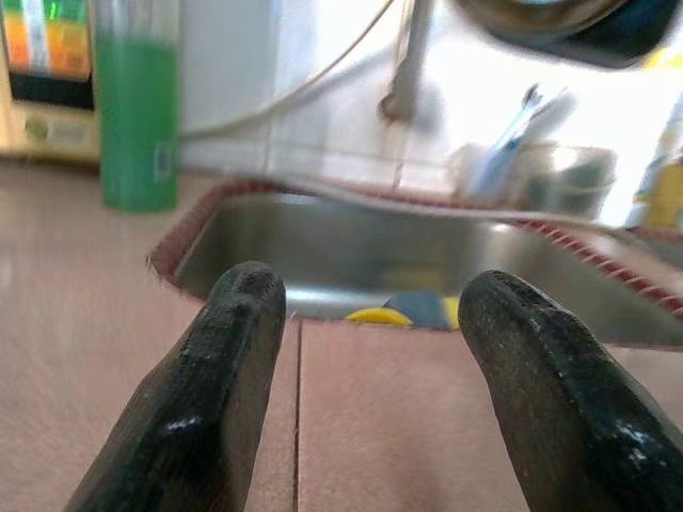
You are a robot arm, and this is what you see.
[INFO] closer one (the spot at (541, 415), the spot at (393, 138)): spot at (541, 415)
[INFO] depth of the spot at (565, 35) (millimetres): 546
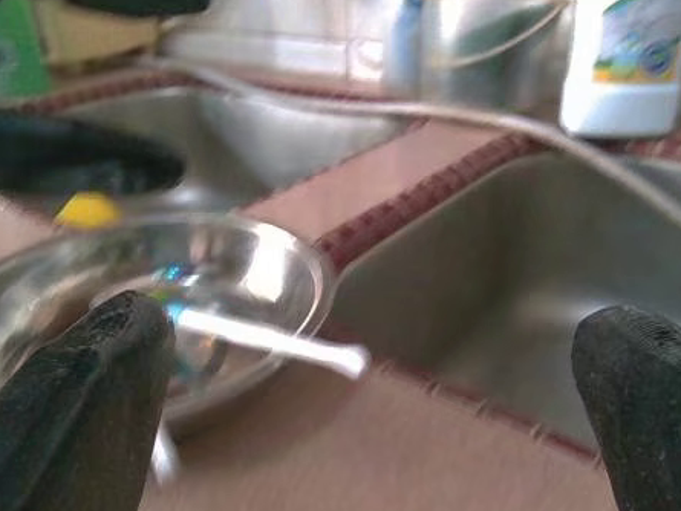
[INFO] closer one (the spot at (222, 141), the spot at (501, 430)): spot at (501, 430)
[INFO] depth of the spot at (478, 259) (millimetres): 456
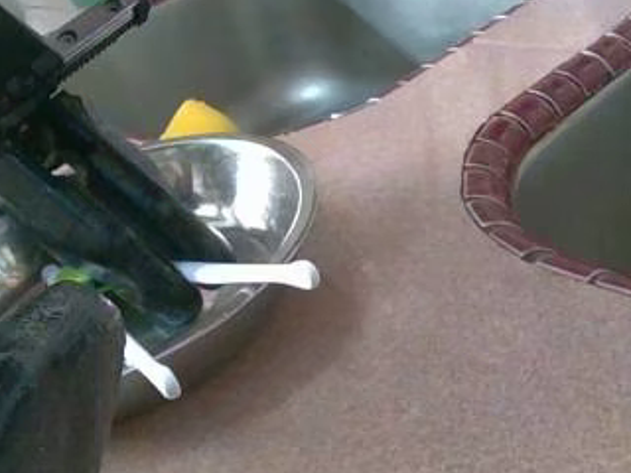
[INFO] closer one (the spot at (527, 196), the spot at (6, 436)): spot at (6, 436)
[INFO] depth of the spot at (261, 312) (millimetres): 244
